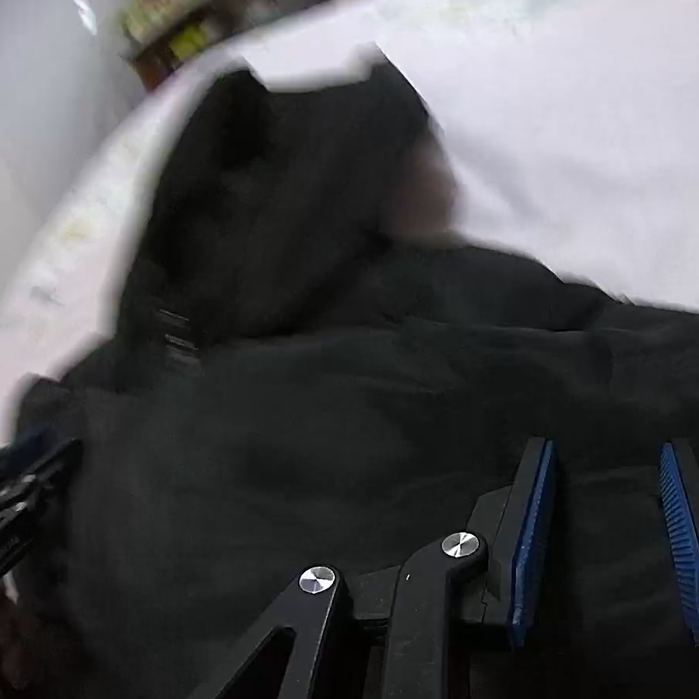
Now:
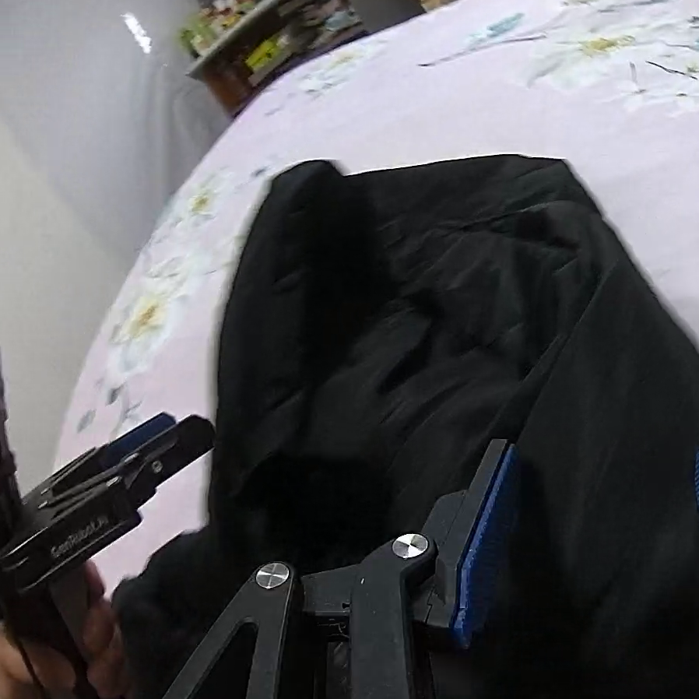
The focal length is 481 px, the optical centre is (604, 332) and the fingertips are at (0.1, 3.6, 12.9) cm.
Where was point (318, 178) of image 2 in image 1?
[238, 89]
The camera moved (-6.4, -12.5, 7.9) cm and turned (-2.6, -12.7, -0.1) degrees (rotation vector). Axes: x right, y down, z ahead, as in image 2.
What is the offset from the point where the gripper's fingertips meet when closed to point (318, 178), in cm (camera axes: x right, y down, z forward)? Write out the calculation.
In image 1: (238, 89)
Lens distortion: too large to triangulate
Depth by eye ≈ 21.0 cm
Right of the camera ≈ -15.0 cm
Down from the camera ≈ -8.1 cm
Offset = (right, down, depth) - fingertips = (-15.0, -8.1, 21.0) - (0.1, 3.6, 12.9) = (-15.1, -11.7, 8.1) cm
Between the fingers? no
